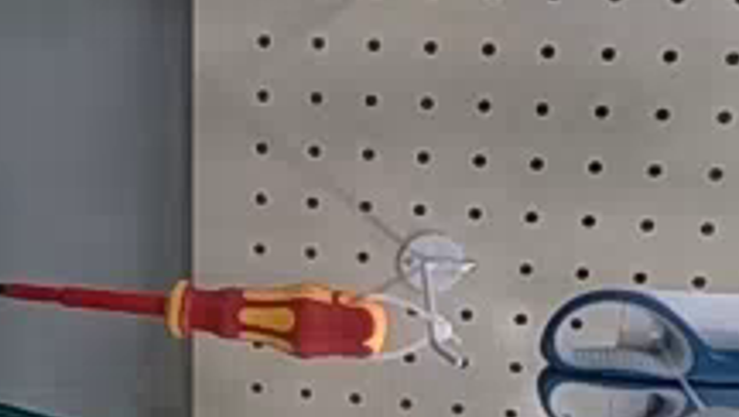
Q: How much further from the lens than the spot at [610, 97] is the spot at [53, 353]? Tell me briefly.
A: Close to 9.5 centimeters.
Q: camera distance: the spot at [333, 299] less than the spot at [737, 254]? True or false?
A: True
Q: Taking depth into account, what's the distance between the spot at [111, 87] and the spot at [737, 254]? Tell me briefly.
A: Just about 35.3 centimeters.
Q: how far away is the spot at [53, 353] from the spot at [333, 299]
Tell me briefly.
A: 24.9 centimeters or so.
Q: The spot at [118, 141] — depth? Tell me briefly.
A: About 43.5 centimeters.
Q: Please give distance of the spot at [118, 141] from the spot at [699, 18]. Answer in a sentence.
A: It comes to 32.1 centimeters.
Q: Please report the distance between the lens and the spot at [699, 18]. Answer in a sentence.
A: I'd say 37.6 centimeters.
Q: How far back from the lens is the spot at [111, 87]? Answer in a sentence.
A: That's 42.5 centimeters.
